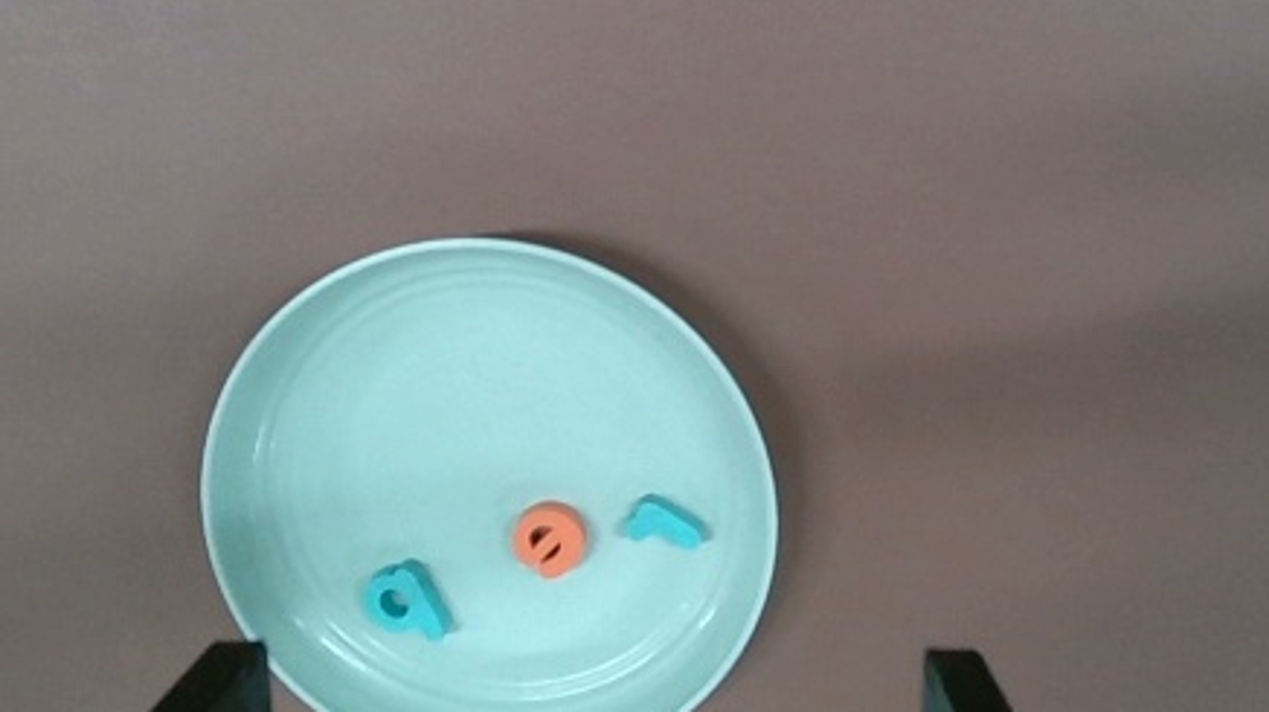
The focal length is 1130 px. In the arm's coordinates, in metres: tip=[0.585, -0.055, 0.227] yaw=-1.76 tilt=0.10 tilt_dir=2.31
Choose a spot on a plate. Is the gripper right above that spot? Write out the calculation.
Plate: at (451, 385)
Spot straight below the gripper: (679, 328)
Gap right in the image ≈ -0.080 m
Gap up in the image ≈ -0.027 m
Image right, in the arm's axes = (cos(yaw), sin(yaw)) = (cos(-1.76), sin(-1.76)) = (-0.188, -0.982)
Image up, in the arm's axes = (-sin(yaw), cos(yaw)) = (0.982, -0.188)
Move = gap right * image right + gap up * image up = -0.080 * (-0.188, -0.982) + (-0.027) * (0.982, -0.188) = (-0.011, 0.084) m
New position = tip + move = (0.585, -0.055) + (-0.011, 0.084) = (0.574, 0.029) m
Length of the move = sqrt((-0.011)^2 + 0.084^2) = 0.085 m
Lined up (within 0.02 m)? 0.085 >= 0.02, so no
